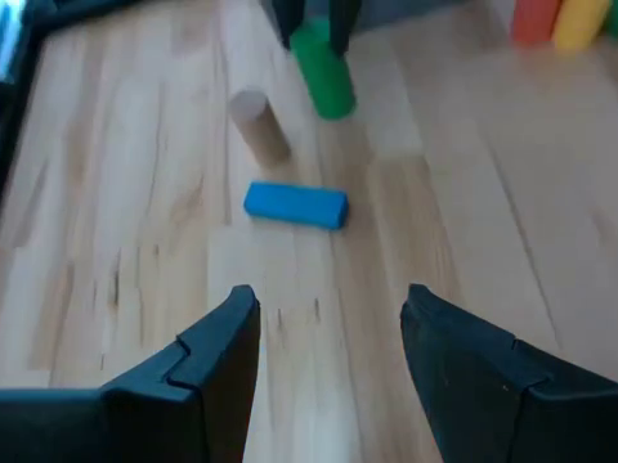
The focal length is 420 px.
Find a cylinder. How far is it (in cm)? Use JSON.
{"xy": [251, 111], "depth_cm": 29.6}
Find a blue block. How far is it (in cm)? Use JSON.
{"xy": [289, 203], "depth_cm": 30.7}
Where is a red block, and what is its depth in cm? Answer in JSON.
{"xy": [528, 21], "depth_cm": 30.8}
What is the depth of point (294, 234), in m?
0.310
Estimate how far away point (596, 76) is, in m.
0.296
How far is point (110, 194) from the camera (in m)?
0.377
